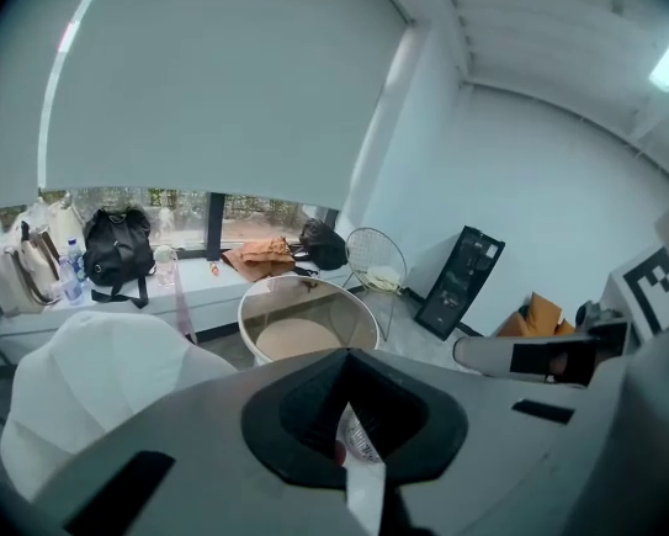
How far does the spot at pixel column 228, row 215 lie from the point of view of this shot? Give it in feet. Leave out the unit.
3.5

Please identify which of the spot at pixel column 303, row 117 and the spot at pixel column 497, row 169 is nearest the camera.
spot at pixel column 303, row 117

Of the two, the spot at pixel column 383, row 184 and the spot at pixel column 348, row 271, which one is farther back?
spot at pixel column 348, row 271

What distance is the spot at pixel column 308, row 270 from the camera at? Give it in feet. Leave out the unit.
4.0

What depth would a depth sensor at the camera report for the spot at pixel column 340, row 338? Give it in feet. Leave out the unit.
3.3

